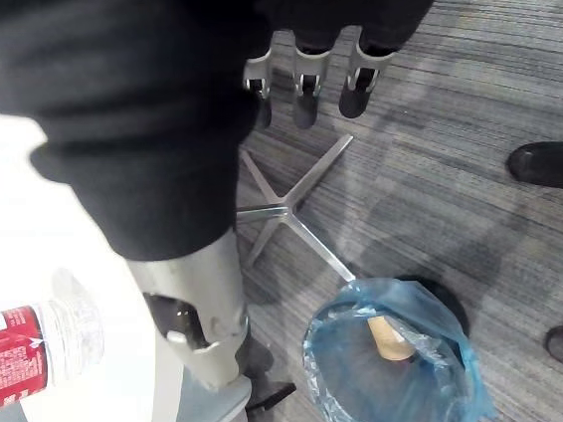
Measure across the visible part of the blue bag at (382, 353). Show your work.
Real span ≈ 22.7 cm
Edges: (303, 353), (473, 353)
Span in pixels = 473 - 303 = 170 px
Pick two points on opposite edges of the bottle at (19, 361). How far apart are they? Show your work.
Real span ≈ 5.5 cm
Edges: (7, 310), (28, 395)
Span in pixels = √((28 - 7)² + (395 - 310)²) = 88 px
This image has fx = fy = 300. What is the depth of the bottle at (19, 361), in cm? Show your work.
Depth = focal length × real span / span in pixels = 300 × 5.5 / 88 = 18.8 cm
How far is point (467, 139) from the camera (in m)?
0.542
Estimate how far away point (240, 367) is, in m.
0.086
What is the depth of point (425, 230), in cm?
59.0
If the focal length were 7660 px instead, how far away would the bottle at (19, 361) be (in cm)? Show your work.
Depth = focal length × real span / span in pixels = 7660 × 5.5 / 88 = 478.8 cm
